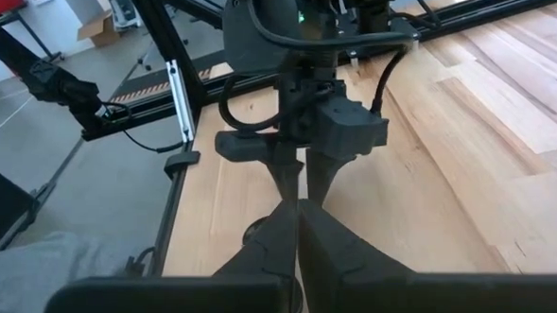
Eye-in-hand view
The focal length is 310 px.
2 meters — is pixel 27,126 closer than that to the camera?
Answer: nope
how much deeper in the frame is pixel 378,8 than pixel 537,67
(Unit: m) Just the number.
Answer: 0.10
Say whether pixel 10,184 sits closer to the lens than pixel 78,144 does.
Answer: yep
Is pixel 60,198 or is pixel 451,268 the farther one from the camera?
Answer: pixel 60,198
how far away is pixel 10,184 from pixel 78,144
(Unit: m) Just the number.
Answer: 0.74
